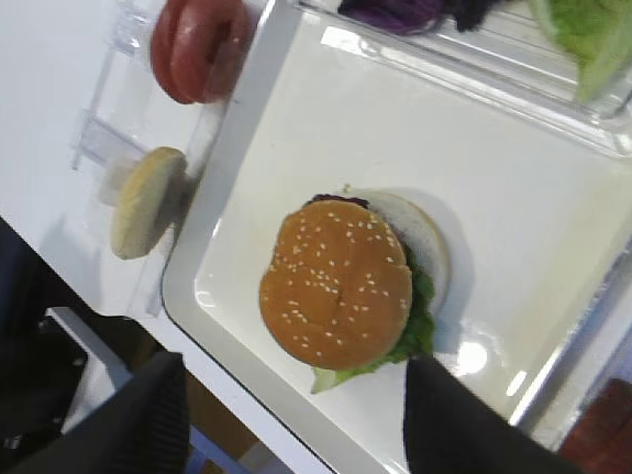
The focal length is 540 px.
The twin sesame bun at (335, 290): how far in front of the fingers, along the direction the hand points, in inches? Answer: 5.3
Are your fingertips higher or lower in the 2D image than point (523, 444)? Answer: higher
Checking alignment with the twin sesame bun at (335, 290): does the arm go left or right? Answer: right
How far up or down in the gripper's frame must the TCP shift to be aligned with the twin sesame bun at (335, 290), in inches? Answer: 1.6 down
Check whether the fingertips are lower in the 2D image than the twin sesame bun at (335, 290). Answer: yes
